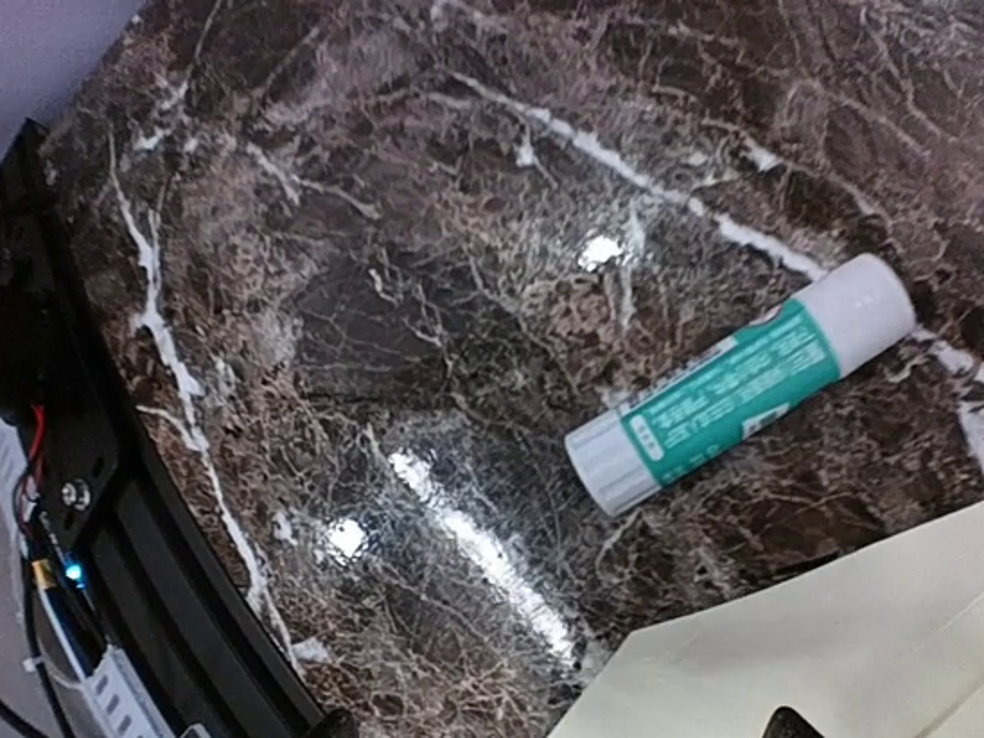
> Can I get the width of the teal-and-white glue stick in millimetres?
22 millimeters
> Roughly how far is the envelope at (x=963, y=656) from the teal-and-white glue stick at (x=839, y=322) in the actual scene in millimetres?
96 millimeters
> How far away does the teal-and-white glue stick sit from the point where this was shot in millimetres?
129 millimeters
